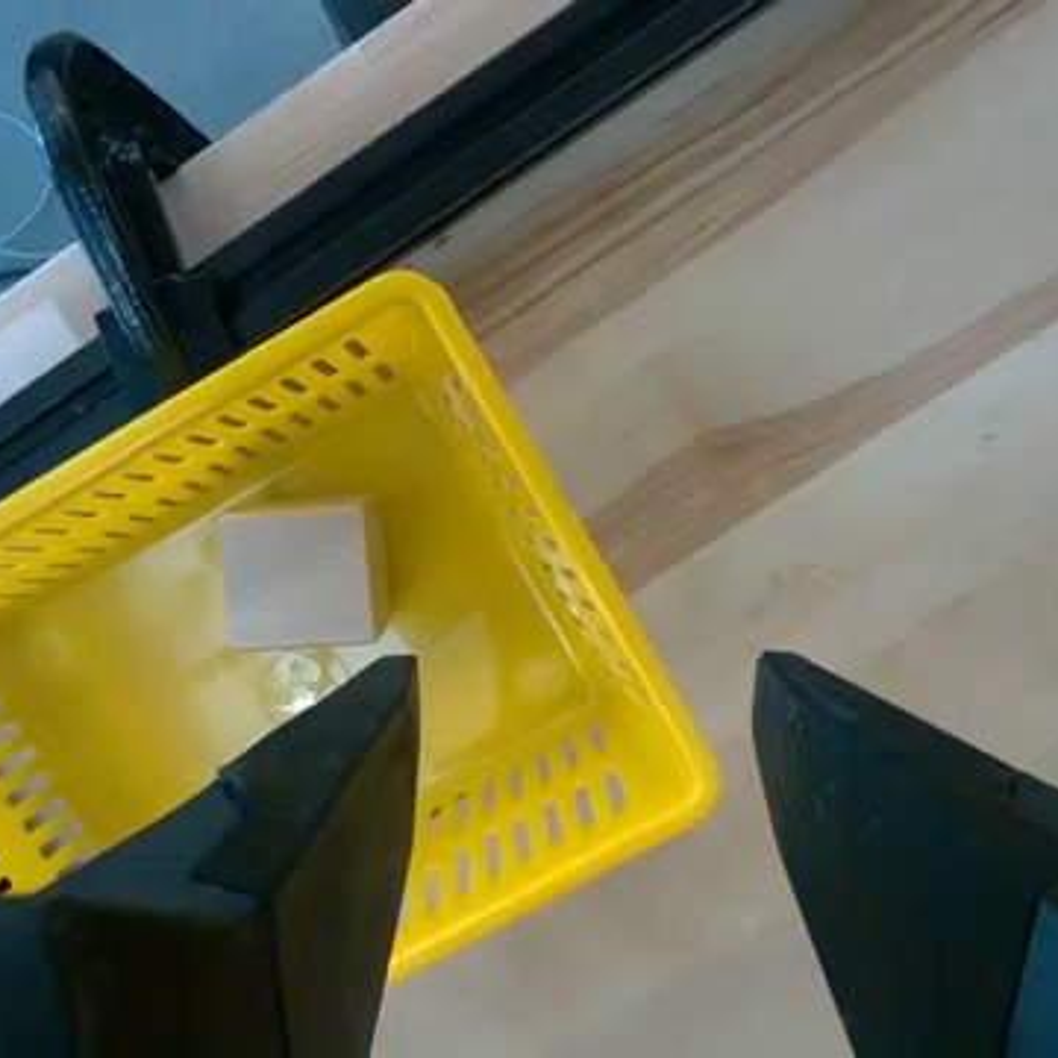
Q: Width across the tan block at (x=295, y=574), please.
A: 3.1 centimetres
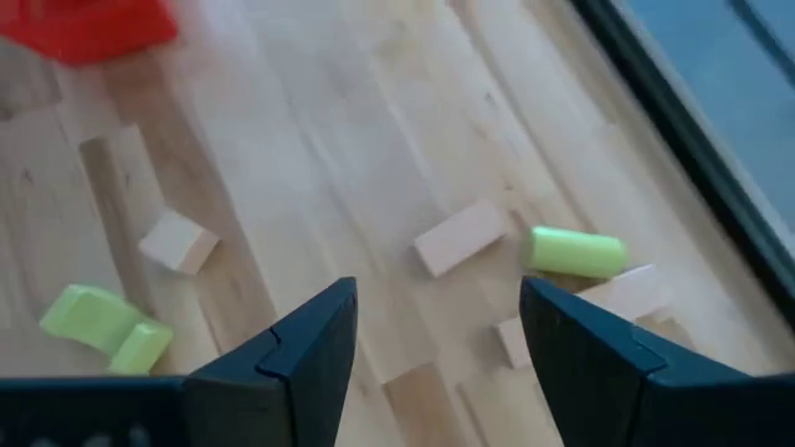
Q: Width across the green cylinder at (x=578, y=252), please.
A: 2.9 centimetres
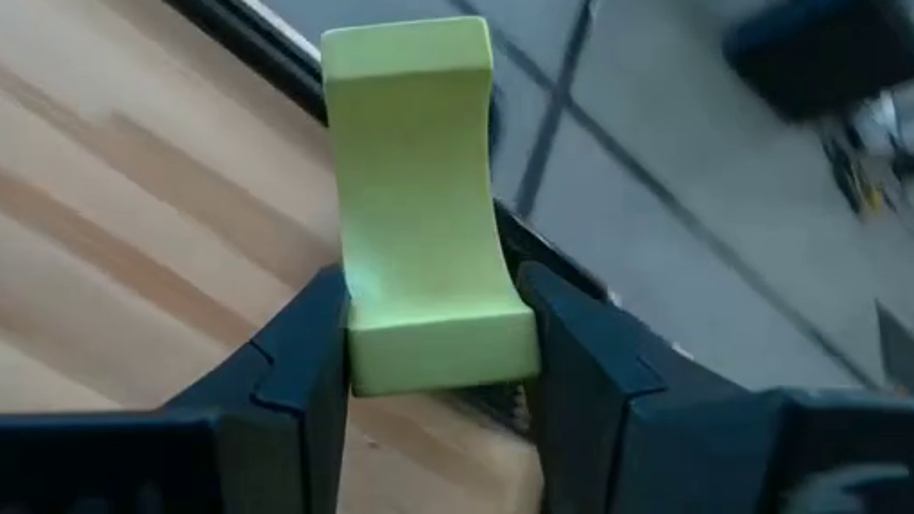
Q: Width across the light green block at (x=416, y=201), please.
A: 2.8 centimetres
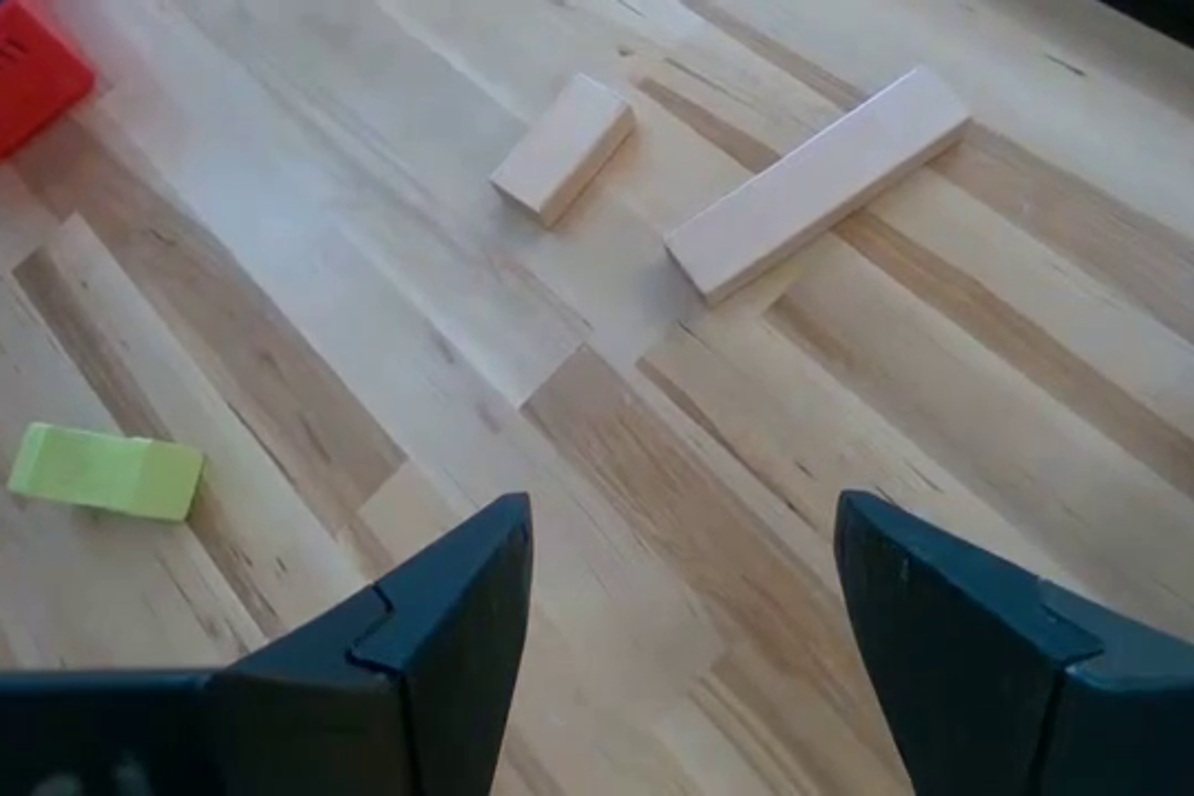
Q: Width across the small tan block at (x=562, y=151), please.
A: 3.3 centimetres
